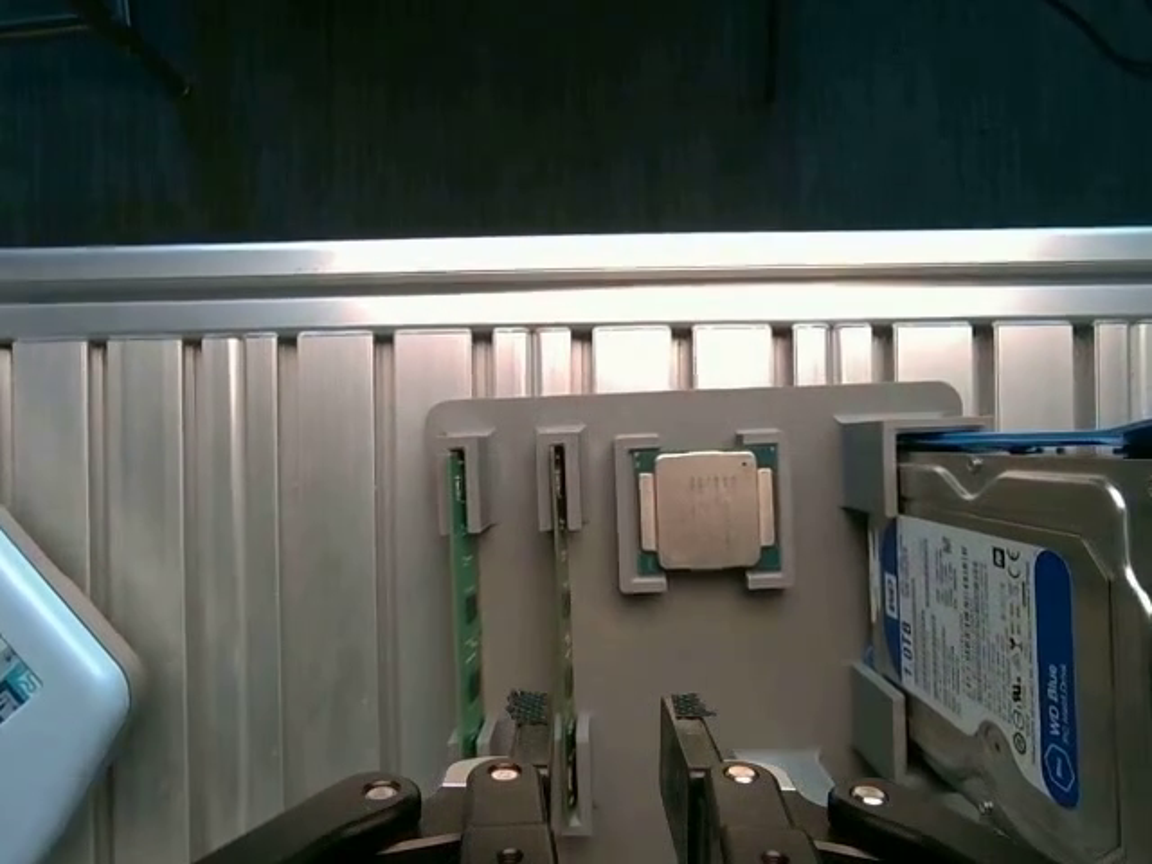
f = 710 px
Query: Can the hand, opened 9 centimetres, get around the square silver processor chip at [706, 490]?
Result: Yes.
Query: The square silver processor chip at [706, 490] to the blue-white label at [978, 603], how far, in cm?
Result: 9.6
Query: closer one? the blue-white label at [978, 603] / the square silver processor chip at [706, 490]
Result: blue-white label
